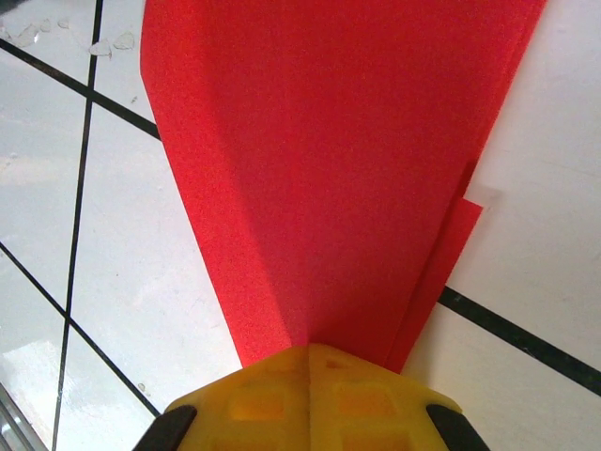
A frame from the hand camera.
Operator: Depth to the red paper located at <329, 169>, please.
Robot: 8.1 centimetres
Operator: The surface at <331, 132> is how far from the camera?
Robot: 7.9 centimetres
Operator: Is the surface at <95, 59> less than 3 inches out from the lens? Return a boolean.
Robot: false
